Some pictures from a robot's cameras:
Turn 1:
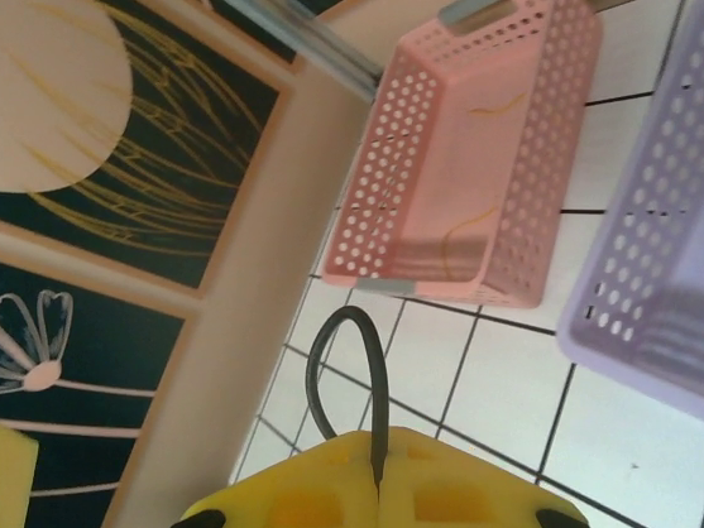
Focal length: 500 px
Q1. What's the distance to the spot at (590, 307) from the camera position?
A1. approx. 28.4 cm

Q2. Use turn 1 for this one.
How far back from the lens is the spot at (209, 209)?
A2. approx. 69.3 cm

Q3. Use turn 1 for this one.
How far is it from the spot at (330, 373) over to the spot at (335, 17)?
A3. approx. 47.9 cm

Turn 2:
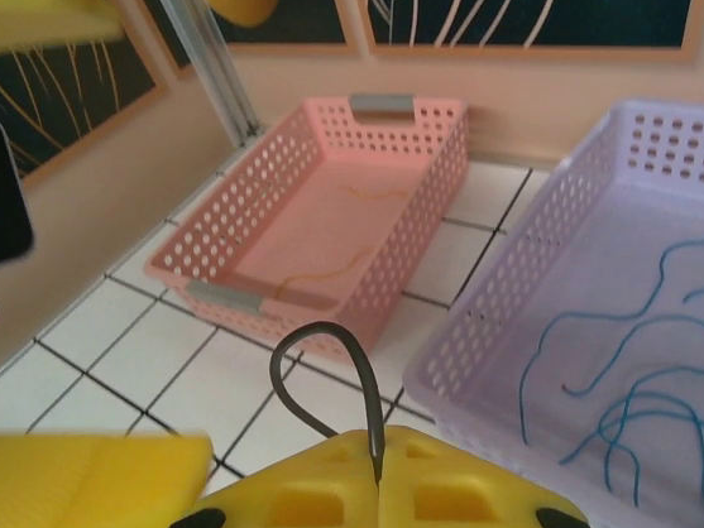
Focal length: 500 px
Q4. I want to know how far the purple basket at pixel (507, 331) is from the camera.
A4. approx. 38.5 cm

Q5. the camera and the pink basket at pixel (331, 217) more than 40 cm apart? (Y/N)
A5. Y

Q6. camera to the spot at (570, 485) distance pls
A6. approx. 23.0 cm

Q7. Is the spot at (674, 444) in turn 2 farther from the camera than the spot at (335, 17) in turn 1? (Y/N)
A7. N

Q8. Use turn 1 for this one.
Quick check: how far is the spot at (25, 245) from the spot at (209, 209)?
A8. approx. 21.8 cm

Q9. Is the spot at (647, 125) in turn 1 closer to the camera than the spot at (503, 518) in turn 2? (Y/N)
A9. N

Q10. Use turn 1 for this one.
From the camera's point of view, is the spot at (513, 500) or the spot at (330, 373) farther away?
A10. the spot at (330, 373)

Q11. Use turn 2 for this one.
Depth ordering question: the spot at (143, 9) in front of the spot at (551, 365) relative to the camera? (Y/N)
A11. N

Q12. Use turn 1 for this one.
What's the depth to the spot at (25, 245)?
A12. approx. 58.3 cm

